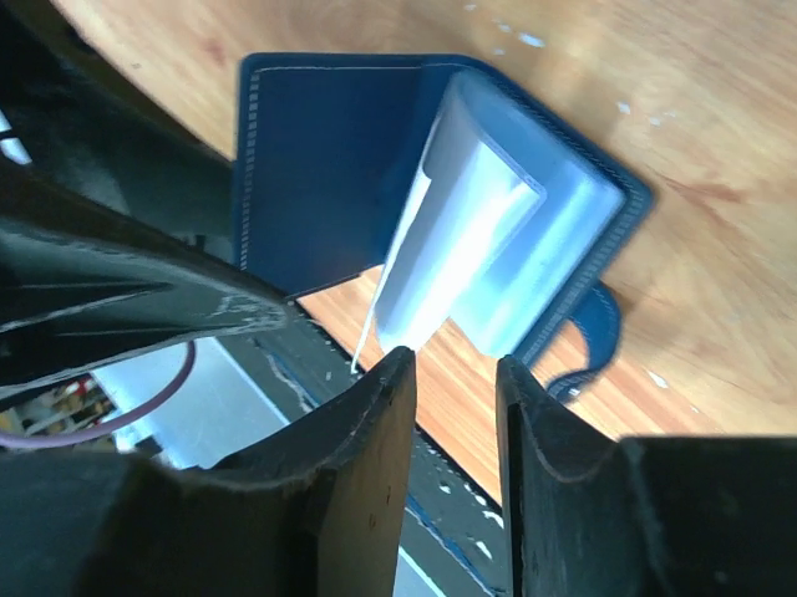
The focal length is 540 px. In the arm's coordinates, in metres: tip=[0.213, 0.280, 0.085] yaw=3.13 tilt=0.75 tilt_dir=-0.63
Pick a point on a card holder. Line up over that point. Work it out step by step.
Card holder: at (346, 115)
Going straight down, the gripper lands at: (565, 282)
Gap right in the image ≈ -0.054 m
Gap up in the image ≈ 0.060 m
Image right, in the arm's axes = (cos(yaw), sin(yaw)) = (cos(3.13), sin(3.13)) = (-1.000, 0.012)
Image up, in the arm's axes = (-sin(yaw), cos(yaw)) = (-0.012, -1.000)
Move = gap right × image right + gap up × image up = -0.054 × (-1.000, 0.012) + 0.060 × (-0.012, -1.000) = (0.053, -0.061) m
Target = tip + move = (0.213, 0.280) + (0.053, -0.061) = (0.266, 0.219) m
Distance to move = √(0.053² + (-0.061)²) = 0.081 m
Already lined up (within 0.02 m)? 0.081 ≥ 0.02, so no
